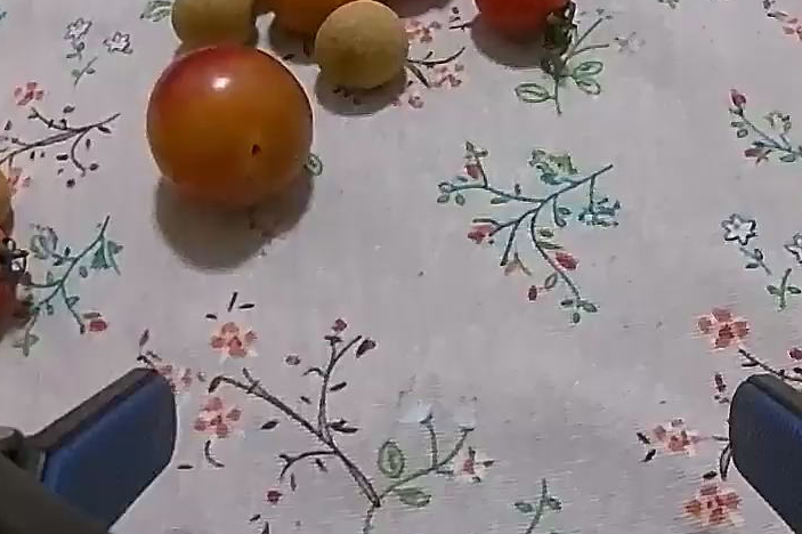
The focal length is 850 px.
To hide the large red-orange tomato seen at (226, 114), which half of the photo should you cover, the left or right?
left
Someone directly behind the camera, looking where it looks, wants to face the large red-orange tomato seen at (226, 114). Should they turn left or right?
left
